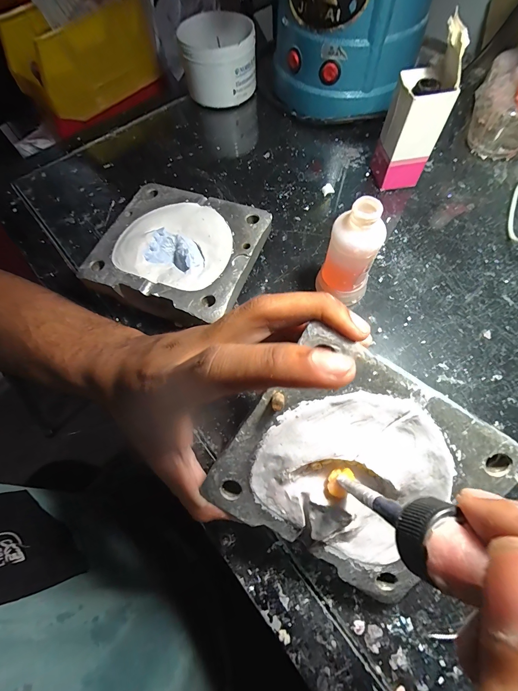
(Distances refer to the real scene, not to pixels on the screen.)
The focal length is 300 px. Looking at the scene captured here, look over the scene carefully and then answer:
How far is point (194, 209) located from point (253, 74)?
0.252 metres

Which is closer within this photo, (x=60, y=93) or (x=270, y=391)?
(x=270, y=391)

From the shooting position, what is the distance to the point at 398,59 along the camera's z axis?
32.0 cm

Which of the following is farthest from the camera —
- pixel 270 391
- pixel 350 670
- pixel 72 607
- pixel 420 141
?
pixel 420 141

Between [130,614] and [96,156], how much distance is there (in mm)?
500

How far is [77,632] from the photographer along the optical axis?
21.1 cm

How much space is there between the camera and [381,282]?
27.6 cm

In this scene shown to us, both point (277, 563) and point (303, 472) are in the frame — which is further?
point (277, 563)

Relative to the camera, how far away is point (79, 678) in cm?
19.6

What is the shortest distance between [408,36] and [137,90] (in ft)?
1.196

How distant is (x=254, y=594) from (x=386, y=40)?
1.613ft

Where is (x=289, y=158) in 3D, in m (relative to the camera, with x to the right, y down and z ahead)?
(0.036, -0.217, 0.348)

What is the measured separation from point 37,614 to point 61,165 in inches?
17.18

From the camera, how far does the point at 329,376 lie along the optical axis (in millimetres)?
94

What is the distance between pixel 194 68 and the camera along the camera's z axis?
1.182ft

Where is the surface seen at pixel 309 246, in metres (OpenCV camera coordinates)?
(0.050, -0.097, 0.297)

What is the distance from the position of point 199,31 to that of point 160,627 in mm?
618

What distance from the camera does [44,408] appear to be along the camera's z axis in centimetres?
102.0

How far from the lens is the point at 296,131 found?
0.367m

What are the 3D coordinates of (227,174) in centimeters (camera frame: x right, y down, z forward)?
(-3.5, -19.4, 34.1)

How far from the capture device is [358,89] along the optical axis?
332 millimetres

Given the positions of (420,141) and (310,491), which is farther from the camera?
(420,141)

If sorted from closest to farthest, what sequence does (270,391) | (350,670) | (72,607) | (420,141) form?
1. (270,391)
2. (350,670)
3. (72,607)
4. (420,141)
